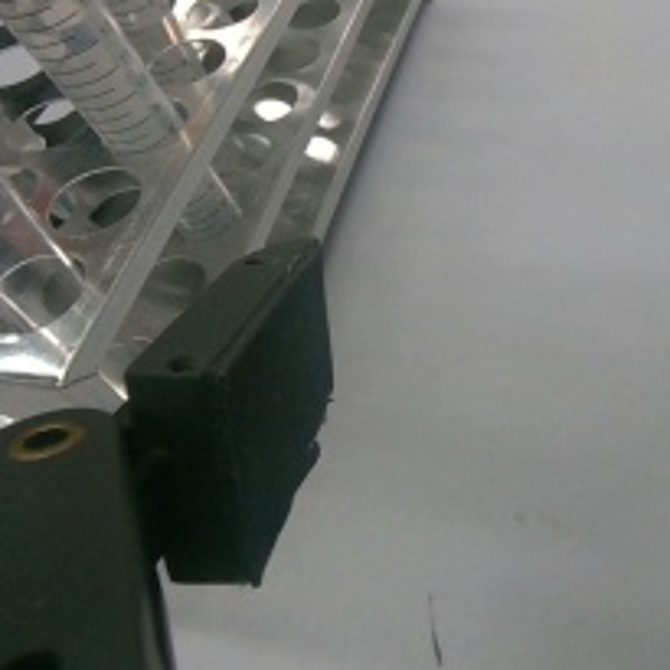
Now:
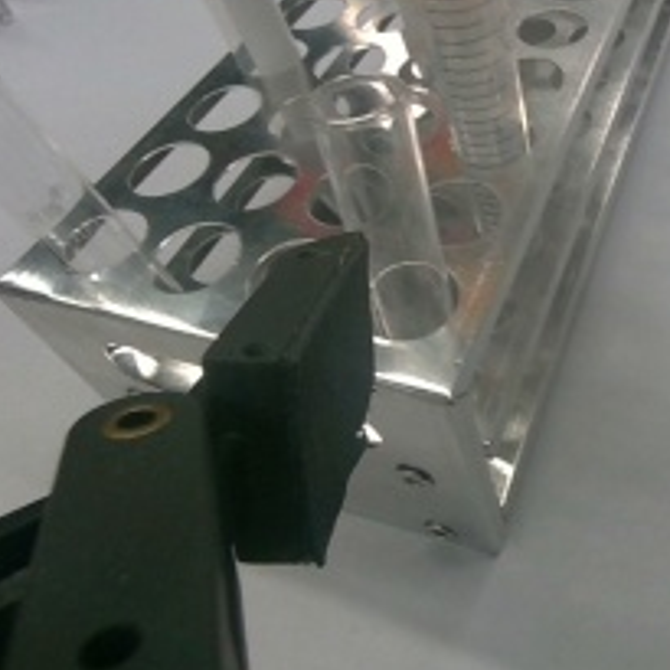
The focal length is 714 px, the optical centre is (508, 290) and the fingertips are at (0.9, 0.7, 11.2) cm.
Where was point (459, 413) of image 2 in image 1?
[85, 394]
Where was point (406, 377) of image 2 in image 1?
[20, 367]
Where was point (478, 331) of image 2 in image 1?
[103, 313]
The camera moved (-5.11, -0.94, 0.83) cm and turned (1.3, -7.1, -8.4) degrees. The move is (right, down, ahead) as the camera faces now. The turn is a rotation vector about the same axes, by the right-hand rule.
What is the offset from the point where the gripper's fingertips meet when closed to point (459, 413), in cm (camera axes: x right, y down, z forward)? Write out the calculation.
In image 1: (85, 394)
Lens distortion: small
Corrected for the turn = (85, 394) rotated by (-1.3, 7.1, 8.4) degrees = (185, 351)
Disparity in x = 185 − 459 = -274 px
Pixels from centre = 185 − 508 = -323 px
Depth = (focal length × move right − pixels from centre × move ahead) ÷ disparity = (714 × (-5.11) − (-323) × 0.83) ÷ (-274) = (-3648.54 − (-268.09)) ÷ (-274) = -3380.45 ÷ (-274) = 12.3 cm
Right of the camera = (x − centre x) × depth ÷ focal length = (459 − 508) × 12.3 ÷ 714 = -0.8 cm
Down from the camera = (y − centre y) × depth ÷ focal length = (413 − 290) × 12.3 ÷ 714 = 2.1 cm
From the fingertips = (right, down, depth) − fingertips = (-0.8, 2.1, 12.3) − (0.9, 0.7, 11.2) = (-1.7, 1.4, 1.1) cm
Between the fingers? maybe
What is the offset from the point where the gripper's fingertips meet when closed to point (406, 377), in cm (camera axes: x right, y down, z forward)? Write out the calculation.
In image 1: (20, 367)
Lens distortion: small
Corrected for the turn = (20, 367) rotated by (-1.3, 7.1, 8.4) degrees = (133, 316)
Disparity in x = 133 − 406 = -273 px
Pixels from centre = 133 − 508 = -375 px
Depth = (focal length × move right − pixels from centre × move ahead) ÷ disparity = (714 × (-5.11) − (-375) × 0.83) ÷ (-273) = (-3648.54 − (-311.25)) ÷ (-273) = -3337.29 ÷ (-273) = 12.2 cm
Right of the camera = (x − centre x) × depth ÷ focal length = (406 − 508) × 12.2 ÷ 714 = -1.7 cm
Down from the camera = (y − centre y) × depth ÷ focal length = (377 − 290) × 12.2 ÷ 714 = 1.5 cm
From the fingertips = (right, down, depth) − fingertips = (-1.7, 1.5, 12.2) − (0.9, 0.7, 11.2) = (-2.6, 0.8, 1.0) cm
Between the fingers? maybe
